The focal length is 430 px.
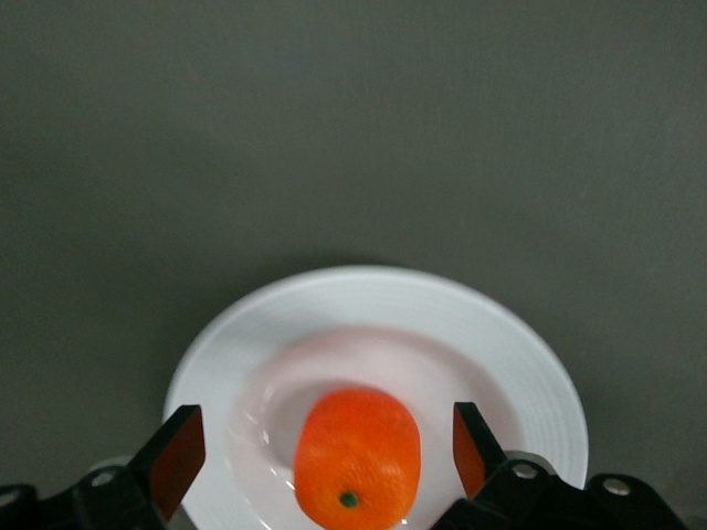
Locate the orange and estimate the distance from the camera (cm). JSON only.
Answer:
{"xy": [357, 455], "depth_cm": 19.3}

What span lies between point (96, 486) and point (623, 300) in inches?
9.16

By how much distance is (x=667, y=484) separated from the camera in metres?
0.247

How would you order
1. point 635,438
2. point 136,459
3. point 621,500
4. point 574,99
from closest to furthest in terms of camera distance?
point 621,500, point 136,459, point 574,99, point 635,438

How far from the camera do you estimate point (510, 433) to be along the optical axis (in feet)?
0.730

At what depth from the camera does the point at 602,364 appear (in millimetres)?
229

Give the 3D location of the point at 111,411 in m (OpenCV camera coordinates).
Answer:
(-0.152, 0.087, 0.262)

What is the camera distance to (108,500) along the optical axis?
9.5 cm

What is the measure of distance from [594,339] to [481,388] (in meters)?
0.066

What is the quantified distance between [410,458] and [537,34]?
20.0 cm

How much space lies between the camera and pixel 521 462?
107 millimetres

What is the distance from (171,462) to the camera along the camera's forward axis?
0.409 feet

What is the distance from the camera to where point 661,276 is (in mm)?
212

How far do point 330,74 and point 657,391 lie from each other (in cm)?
23.7

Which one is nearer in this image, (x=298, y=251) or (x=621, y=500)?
(x=621, y=500)

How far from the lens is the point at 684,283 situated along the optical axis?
0.696 ft

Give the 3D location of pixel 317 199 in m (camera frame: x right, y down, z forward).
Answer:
(-0.020, -0.035, 0.215)

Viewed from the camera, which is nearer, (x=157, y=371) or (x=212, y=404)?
(x=212, y=404)
